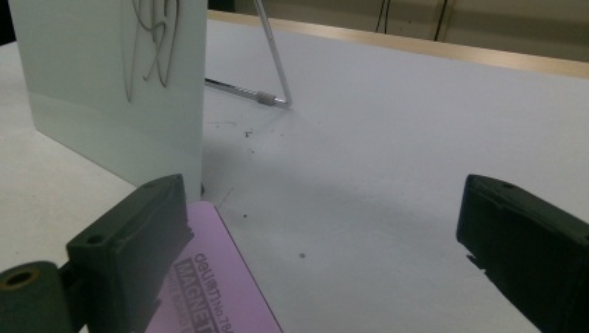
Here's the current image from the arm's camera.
**Question:** Looking at this photo, what's the depth of the spot at x=82, y=20?
**Answer:** Around 19.6 cm.

**Question:** How far from the eraser at x=211, y=278 is the spot at x=292, y=161?
**Answer:** 11.9 cm

**Question:** Distance from camera: which is greater, the spot at x=271, y=108 or the eraser at x=211, y=278?
**Answer:** The spot at x=271, y=108 is deeper.

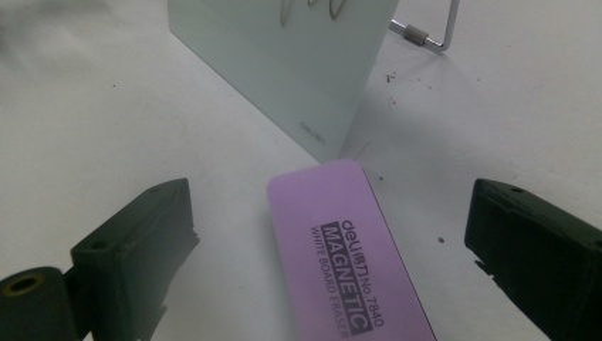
**Question:** Looking at this photo, what's the depth of the spot at x=47, y=178?
**Answer:** Around 20.1 cm.

**Question:** How far from the spot at x=47, y=178 is the purple magnetic eraser at x=348, y=252?
**Answer:** 20.1 cm

**Question:** Distance from camera: which is greater, the spot at x=186, y=310 or the spot at x=271, y=95?
**Answer:** The spot at x=271, y=95 is deeper.

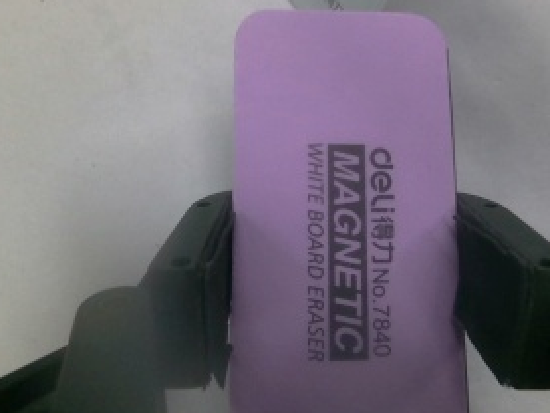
**Question:** Looking at this photo, what's the depth of the eraser at x=344, y=157?
**Answer:** Around 8.3 cm.

**Question:** How far from the eraser at x=344, y=157 is the spot at x=6, y=22?
**Answer:** 13.7 cm

**Question:** Distance from camera: which is greater, the spot at x=122, y=149 or the spot at x=459, y=276?
**Answer:** The spot at x=122, y=149 is deeper.

